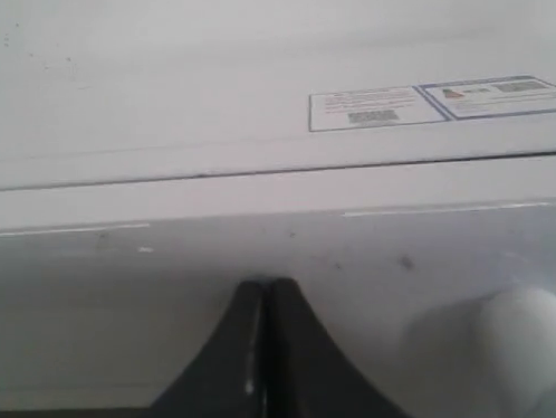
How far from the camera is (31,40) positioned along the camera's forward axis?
0.435 m

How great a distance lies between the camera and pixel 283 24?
1.356 feet

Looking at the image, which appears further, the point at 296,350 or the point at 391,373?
the point at 391,373

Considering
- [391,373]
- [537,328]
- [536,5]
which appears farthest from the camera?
[536,5]

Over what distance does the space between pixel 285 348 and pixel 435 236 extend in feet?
0.136

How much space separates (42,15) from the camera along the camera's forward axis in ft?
1.403

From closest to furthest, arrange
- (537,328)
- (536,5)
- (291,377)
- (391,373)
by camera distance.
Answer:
1. (291,377)
2. (537,328)
3. (391,373)
4. (536,5)

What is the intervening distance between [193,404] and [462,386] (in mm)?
76

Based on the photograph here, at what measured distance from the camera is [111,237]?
12.1 cm

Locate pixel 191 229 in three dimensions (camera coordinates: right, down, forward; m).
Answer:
(-0.019, 0.004, 0.118)

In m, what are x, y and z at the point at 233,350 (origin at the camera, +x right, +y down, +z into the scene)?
(-0.007, 0.022, 0.088)

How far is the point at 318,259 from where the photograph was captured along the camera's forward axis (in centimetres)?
11.8

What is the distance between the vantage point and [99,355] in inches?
5.31

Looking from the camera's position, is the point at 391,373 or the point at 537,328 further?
the point at 391,373

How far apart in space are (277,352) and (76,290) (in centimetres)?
5.6

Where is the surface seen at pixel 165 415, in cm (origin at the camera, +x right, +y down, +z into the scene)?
(-1.4, 2.5, 7.0)

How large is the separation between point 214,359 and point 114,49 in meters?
0.395

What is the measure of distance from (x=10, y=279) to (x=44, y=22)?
365mm

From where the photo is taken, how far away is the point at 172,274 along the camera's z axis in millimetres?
123

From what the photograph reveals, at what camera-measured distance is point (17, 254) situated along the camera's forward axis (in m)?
0.124

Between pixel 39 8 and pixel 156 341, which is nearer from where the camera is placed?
pixel 156 341

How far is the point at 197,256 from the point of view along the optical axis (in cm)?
12.0

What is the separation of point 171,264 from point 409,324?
5.3 centimetres
